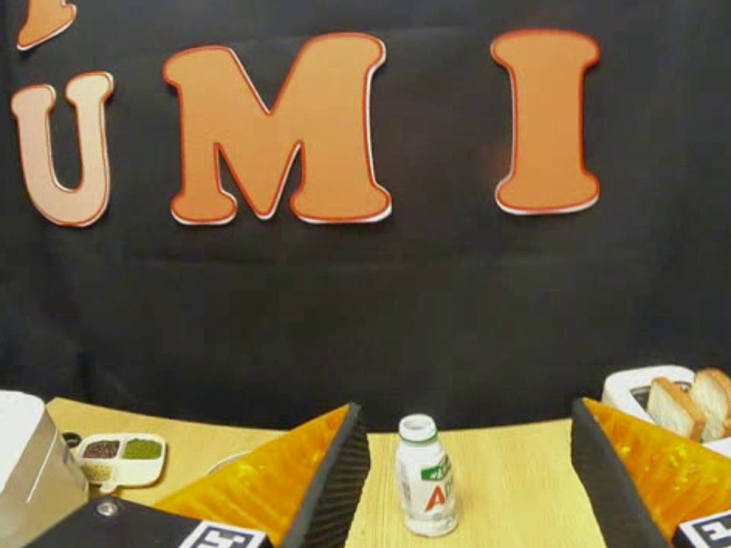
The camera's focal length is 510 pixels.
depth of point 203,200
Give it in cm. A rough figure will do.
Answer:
The camera is 75 cm from point 203,200.
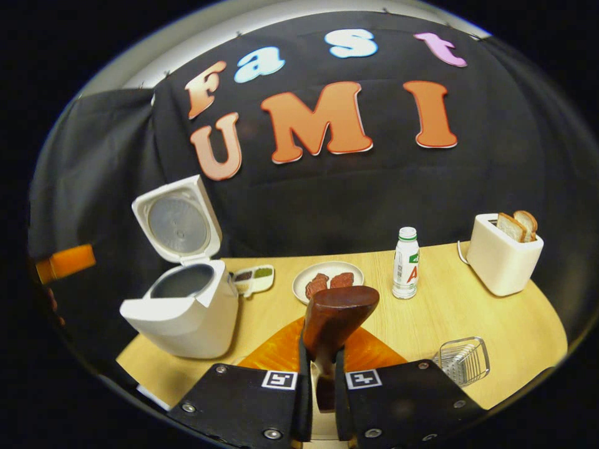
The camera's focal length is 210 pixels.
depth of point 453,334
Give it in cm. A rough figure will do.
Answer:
The camera is 24 cm from point 453,334.
